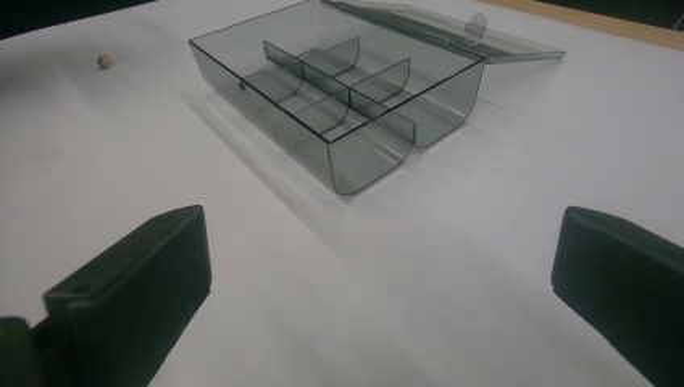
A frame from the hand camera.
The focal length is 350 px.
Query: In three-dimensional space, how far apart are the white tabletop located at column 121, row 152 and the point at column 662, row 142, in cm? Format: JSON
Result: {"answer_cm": 35.7}
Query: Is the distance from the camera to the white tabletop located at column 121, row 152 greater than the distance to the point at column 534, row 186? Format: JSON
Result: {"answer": true}
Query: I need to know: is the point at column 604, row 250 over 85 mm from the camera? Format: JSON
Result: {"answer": false}
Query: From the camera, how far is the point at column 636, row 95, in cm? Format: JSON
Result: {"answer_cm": 25.2}
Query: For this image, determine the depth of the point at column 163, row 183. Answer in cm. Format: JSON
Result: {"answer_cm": 22.3}
